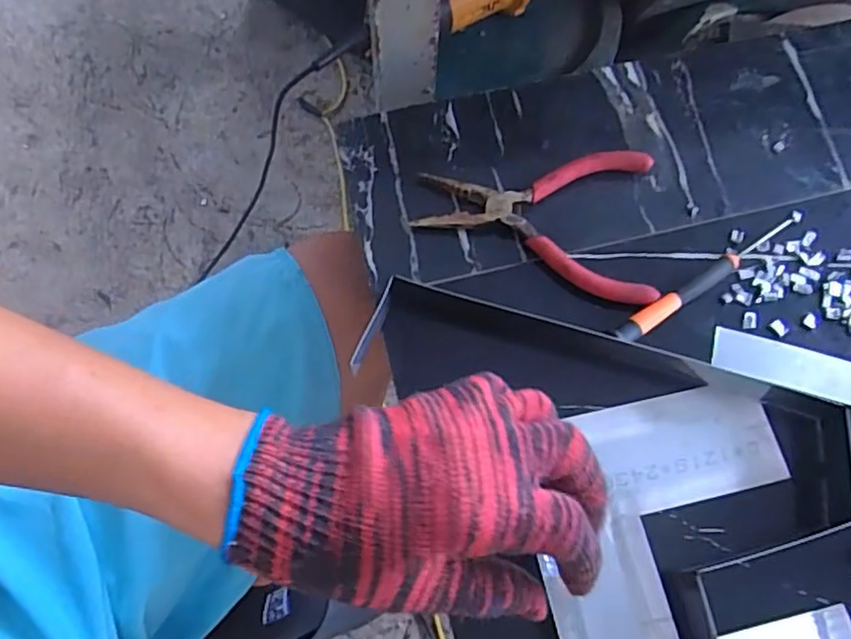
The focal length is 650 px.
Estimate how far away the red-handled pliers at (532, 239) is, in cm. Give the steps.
Edge pixels: (417, 176), (652, 165)
Real size parallel to the image plane ≈ 14.3 cm
Apparent size = √((652 − 417)² + (176 − 165)²) = 235 px
Distance from the camera = focal length × real size ÷ apparent size = 650 × 14.3 ÷ 235 = 39.6 cm
